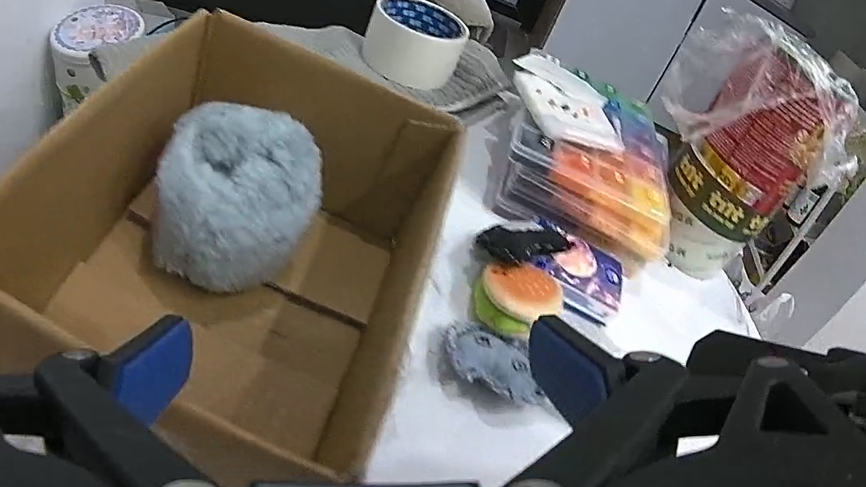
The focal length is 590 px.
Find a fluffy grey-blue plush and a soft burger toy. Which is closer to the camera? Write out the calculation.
Fluffy grey-blue plush: at (236, 201), depth ≈ 25.7 cm
Soft burger toy: at (511, 296), depth ≈ 31.4 cm
Compare the depths: 25.7 < 31.4
Answer: fluffy grey-blue plush
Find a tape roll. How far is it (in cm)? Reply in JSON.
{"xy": [413, 40], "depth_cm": 47.3}
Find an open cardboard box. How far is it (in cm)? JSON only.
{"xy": [37, 208], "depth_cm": 21.1}
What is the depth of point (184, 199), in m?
0.253
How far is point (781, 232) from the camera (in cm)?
137.5
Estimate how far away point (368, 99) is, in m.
0.309
